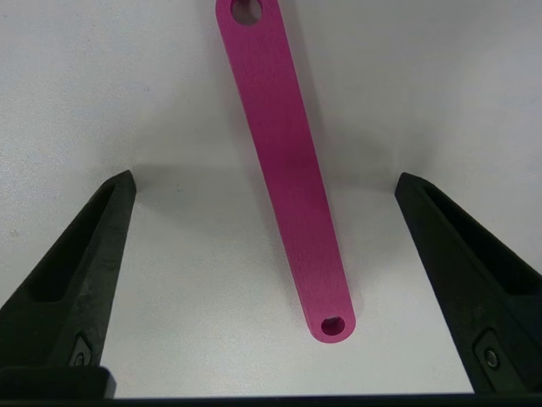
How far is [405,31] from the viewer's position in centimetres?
11.4

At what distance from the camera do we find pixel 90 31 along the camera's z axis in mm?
105

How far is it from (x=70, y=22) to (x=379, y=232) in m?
0.123

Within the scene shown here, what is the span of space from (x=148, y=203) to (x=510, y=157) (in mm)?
126

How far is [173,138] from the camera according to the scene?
0.386ft

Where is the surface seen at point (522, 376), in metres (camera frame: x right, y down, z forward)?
(0.048, 0.033, 0.074)

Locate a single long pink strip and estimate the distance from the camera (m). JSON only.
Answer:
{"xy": [287, 180], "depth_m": 0.120}

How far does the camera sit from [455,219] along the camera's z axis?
0.101 meters

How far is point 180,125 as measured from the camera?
4.60 inches

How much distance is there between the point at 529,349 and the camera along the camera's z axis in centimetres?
7.1

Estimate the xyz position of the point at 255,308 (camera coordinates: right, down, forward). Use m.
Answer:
(-0.006, 0.041, 0.143)

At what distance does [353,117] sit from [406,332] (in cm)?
9.1

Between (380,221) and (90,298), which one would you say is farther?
(380,221)

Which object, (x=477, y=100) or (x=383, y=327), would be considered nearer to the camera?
(x=477, y=100)

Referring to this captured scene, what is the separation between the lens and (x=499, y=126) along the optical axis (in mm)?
127

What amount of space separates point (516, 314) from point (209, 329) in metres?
0.104

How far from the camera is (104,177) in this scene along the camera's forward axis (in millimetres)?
120

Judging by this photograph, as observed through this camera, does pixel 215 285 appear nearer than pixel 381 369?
Yes
